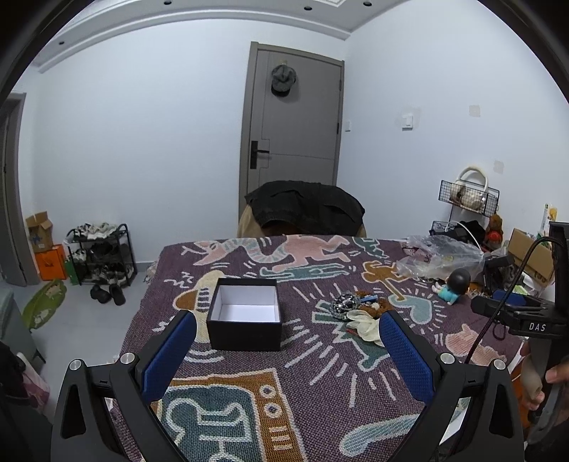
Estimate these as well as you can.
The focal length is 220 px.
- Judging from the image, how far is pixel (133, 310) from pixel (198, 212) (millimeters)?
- 973 millimetres
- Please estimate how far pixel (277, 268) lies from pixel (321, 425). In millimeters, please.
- 394 millimetres
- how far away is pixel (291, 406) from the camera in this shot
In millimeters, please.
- 216 millimetres
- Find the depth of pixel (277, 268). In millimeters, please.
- 548 millimetres
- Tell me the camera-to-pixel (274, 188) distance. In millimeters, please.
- 879 millimetres
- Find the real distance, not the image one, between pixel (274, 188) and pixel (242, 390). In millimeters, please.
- 774 millimetres
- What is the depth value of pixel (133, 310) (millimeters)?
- 1287 millimetres
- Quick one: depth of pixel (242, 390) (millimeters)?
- 232 millimetres
